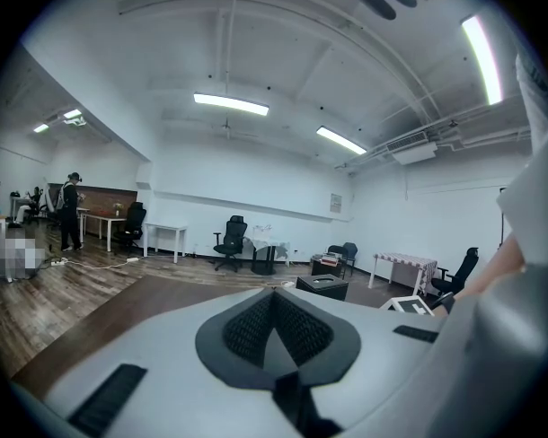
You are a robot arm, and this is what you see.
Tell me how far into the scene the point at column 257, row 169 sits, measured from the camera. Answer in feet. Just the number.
11.4
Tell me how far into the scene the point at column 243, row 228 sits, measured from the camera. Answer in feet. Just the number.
10.4
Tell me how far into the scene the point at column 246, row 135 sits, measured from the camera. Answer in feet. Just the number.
10.4
